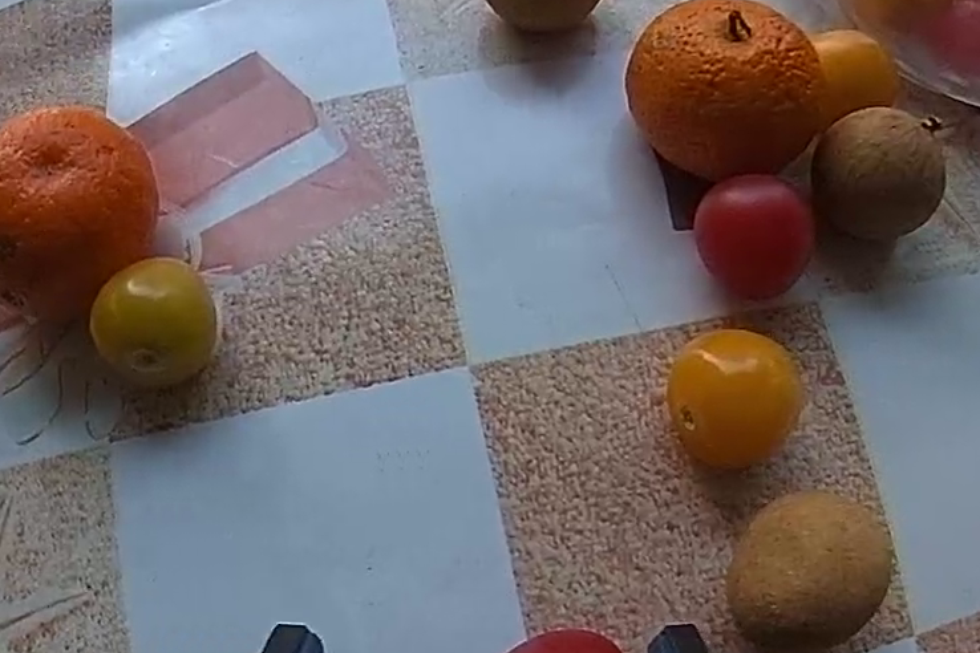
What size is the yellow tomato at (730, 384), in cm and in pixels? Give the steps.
Actual size ≈ 2.1 cm
Opposite edges: (715, 330), (753, 463)
Apparent size = √((753 − 715)² + (463 − 330)²) = 138 px
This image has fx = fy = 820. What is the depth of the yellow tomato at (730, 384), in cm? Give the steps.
Distance from the camera = focal length × actual size ÷ apparent size = 820 × 2.1 ÷ 138 = 12.5 cm
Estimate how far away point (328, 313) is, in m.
0.142
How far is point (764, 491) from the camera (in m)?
0.132
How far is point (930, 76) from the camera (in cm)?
14.1
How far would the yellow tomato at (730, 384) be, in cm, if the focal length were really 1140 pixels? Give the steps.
Distance from the camera = focal length × actual size ÷ apparent size = 1140 × 2.1 ÷ 138 = 17.3 cm
